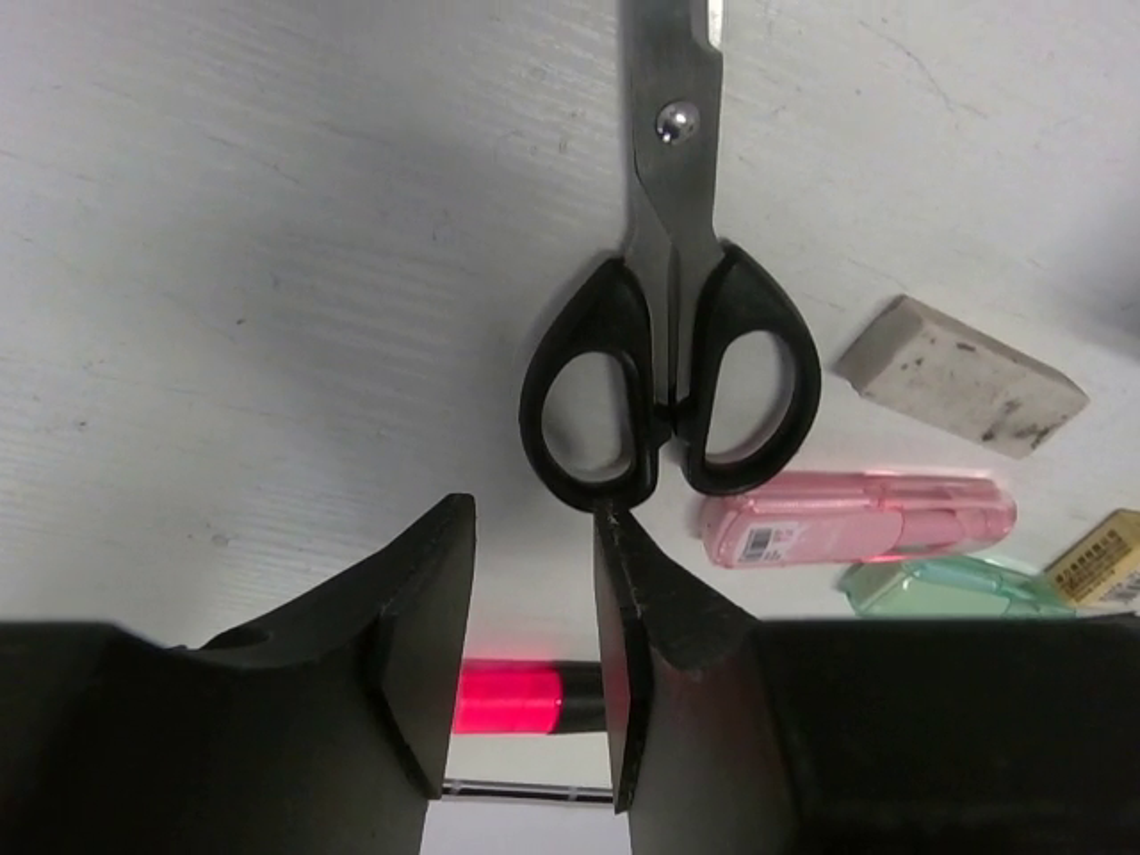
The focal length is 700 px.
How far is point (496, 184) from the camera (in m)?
0.120
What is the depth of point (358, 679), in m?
0.067
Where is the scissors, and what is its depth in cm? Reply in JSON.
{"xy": [663, 307], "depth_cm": 13.6}
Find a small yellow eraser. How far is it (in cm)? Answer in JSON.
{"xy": [1098, 570], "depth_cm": 20.7}
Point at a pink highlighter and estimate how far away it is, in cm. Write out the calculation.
Location: (809, 517)
Opposite edges: (700, 523), (1013, 509)
Span in pixels = sqrt((1013 - 700)**2 + (523 - 509)**2) = 313 px
Physical span ~ 8.4 cm
Distance = focal length * physical span / span in pixels = 700 * 8.4 / 313 = 18.8 cm
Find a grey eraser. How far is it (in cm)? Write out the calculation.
Location: (920, 364)
Opposite edges: (939, 428), (986, 336)
Span in pixels = sqrt((986 - 939)**2 + (428 - 336)**2) = 103 px
Physical span ~ 2.3 cm
Distance = focal length * physical span / span in pixels = 700 * 2.3 / 103 = 15.6 cm
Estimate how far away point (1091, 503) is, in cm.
19.9
